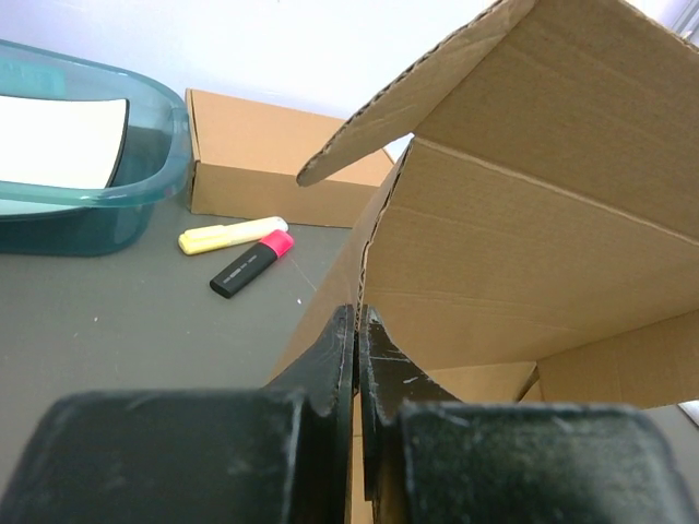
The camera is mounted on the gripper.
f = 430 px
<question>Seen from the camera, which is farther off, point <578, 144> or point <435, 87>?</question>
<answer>I think point <578, 144>.</answer>
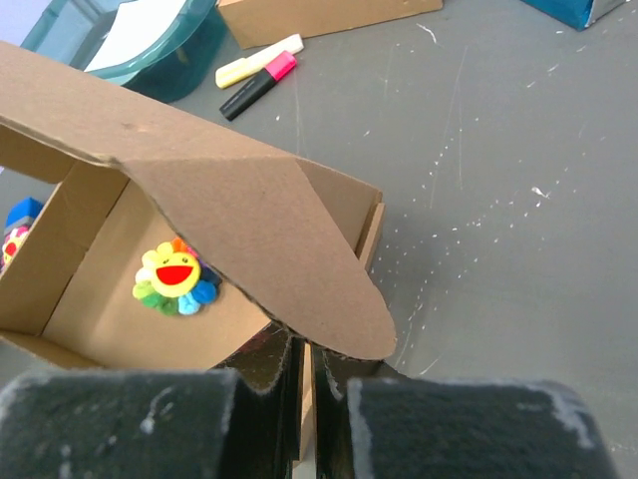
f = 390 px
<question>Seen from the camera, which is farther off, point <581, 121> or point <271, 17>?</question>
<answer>I think point <271, 17>.</answer>
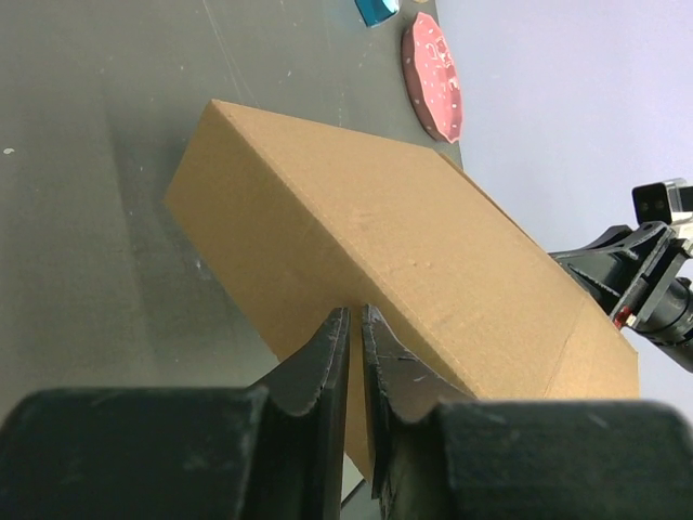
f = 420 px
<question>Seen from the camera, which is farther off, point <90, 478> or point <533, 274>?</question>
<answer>I think point <533, 274>.</answer>
